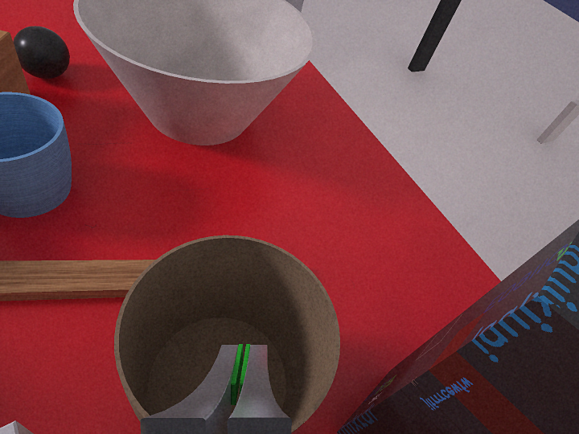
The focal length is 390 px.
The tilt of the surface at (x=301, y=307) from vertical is 2°.
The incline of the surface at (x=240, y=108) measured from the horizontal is 64°.
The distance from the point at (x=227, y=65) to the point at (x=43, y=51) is 14.8 cm.
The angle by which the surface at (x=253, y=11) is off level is 65°.
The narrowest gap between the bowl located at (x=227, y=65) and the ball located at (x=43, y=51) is 5.0 cm.
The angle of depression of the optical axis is 49°.
